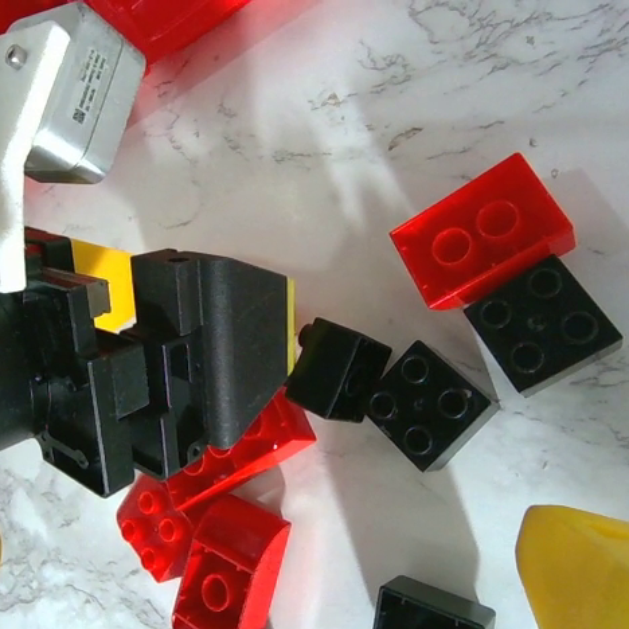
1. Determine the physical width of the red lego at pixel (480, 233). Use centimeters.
Roughly 3.4cm.
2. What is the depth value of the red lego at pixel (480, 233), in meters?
That's 0.170m.
